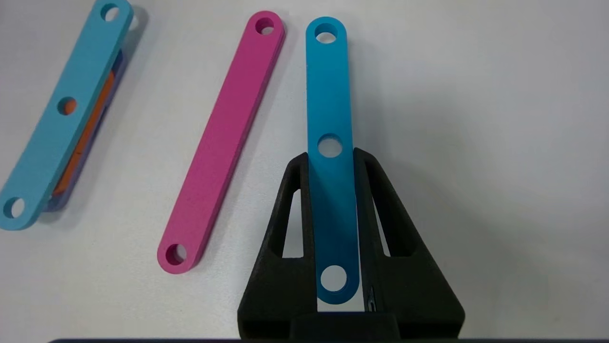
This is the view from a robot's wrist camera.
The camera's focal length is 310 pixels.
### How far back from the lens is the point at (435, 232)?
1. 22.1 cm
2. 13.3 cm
2. 13.3 cm

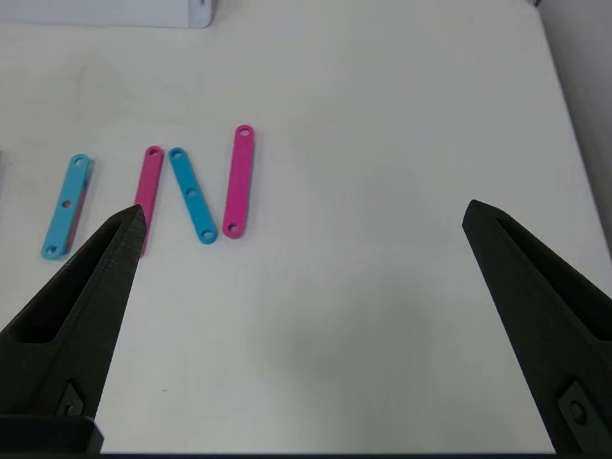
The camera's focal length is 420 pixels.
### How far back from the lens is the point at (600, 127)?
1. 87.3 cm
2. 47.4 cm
2. 47.4 cm

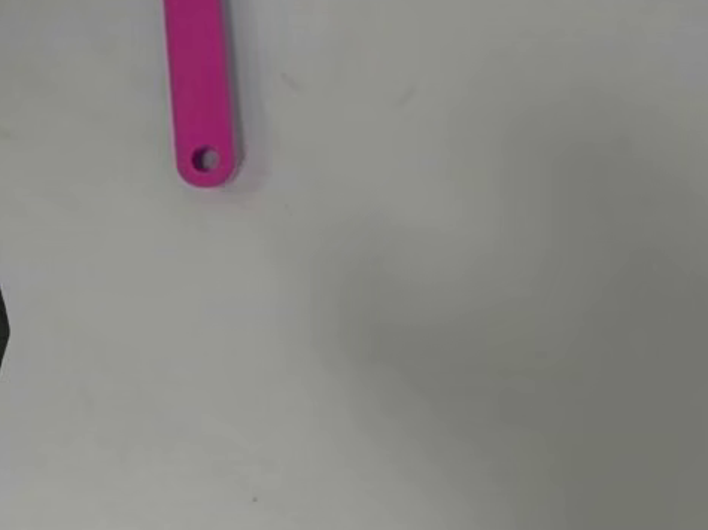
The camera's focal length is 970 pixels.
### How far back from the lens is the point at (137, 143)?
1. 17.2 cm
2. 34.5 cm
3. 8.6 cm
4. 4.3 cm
2. 34.5 cm

